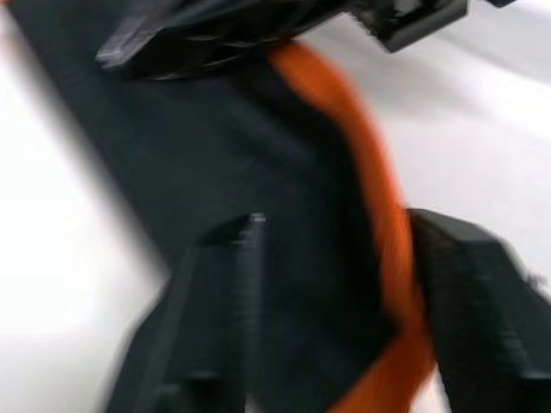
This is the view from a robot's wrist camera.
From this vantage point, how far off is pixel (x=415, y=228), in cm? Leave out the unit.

9.1

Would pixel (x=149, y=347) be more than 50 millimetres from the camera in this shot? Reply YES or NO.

YES.

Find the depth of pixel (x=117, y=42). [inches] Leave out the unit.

5.3

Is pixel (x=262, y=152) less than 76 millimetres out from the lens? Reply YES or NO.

NO.

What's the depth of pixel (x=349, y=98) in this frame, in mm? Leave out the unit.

129

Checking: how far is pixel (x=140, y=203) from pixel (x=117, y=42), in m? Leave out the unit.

0.048

